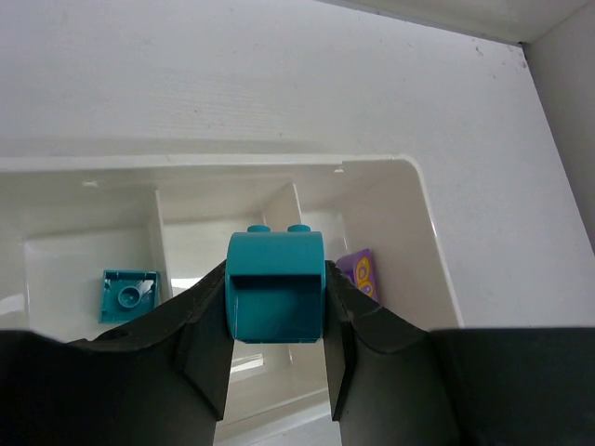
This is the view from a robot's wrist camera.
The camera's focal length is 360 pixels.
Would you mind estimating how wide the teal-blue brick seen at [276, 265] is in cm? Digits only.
3.2
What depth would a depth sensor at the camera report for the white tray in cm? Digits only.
26.1
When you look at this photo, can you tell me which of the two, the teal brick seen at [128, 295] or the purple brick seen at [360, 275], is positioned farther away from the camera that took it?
purple brick
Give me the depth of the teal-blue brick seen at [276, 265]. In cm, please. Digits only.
11.6
